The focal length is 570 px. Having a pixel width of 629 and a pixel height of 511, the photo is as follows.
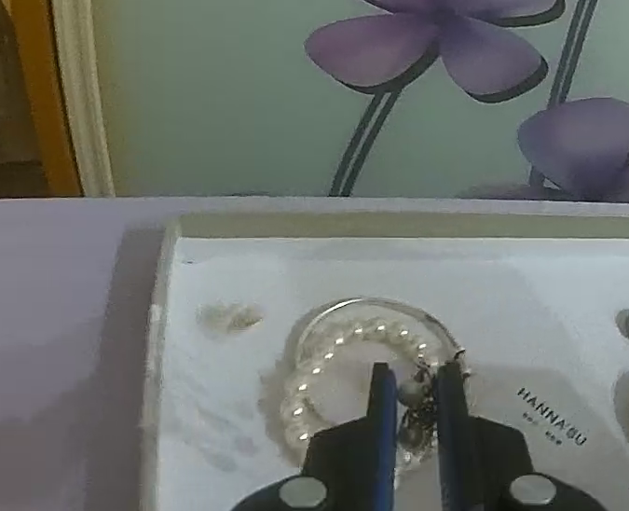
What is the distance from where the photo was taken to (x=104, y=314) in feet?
0.766

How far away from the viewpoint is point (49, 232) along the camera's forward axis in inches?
10.26

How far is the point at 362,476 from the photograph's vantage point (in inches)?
3.22

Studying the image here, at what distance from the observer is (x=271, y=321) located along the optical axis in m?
0.236

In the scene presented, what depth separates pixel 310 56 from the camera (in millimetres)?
583

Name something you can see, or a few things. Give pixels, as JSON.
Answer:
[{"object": "earring", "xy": [417, 426]}]

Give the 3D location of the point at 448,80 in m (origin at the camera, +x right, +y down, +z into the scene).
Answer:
(0.148, -0.199, 0.615)

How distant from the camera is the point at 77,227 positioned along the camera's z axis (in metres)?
0.264

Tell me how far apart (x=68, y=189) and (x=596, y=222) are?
59.0 centimetres

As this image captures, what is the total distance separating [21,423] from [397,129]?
55.6 cm

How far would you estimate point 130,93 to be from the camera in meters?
0.597

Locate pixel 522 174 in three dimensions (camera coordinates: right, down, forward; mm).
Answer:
(279, -110, 731)

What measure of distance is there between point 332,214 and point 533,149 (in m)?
0.538

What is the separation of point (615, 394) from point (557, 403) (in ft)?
0.100

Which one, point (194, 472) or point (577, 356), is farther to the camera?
point (577, 356)

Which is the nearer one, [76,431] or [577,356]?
[76,431]

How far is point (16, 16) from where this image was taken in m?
0.476
